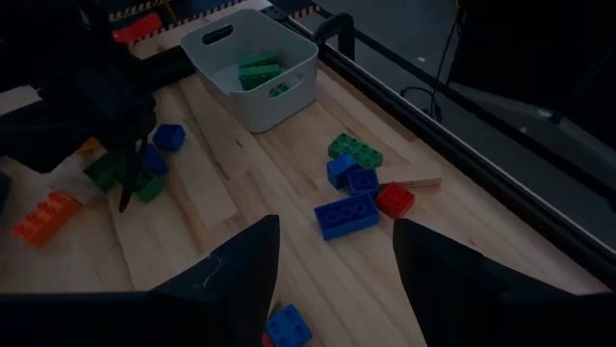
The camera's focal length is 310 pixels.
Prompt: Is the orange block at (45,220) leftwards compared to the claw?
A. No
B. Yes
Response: B.

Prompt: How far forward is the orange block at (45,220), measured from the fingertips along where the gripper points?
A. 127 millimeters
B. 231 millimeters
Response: B.

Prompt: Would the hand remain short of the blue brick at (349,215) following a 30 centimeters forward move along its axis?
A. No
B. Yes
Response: A.

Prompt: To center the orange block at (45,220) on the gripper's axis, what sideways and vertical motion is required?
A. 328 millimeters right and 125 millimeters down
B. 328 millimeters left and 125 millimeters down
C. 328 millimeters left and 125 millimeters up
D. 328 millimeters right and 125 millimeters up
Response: B.

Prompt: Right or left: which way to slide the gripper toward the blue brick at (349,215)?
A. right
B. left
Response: A.

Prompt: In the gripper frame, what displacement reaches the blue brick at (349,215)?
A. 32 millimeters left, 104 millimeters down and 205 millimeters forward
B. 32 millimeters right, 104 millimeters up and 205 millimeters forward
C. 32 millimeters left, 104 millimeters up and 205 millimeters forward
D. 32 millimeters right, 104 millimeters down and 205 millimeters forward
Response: D.

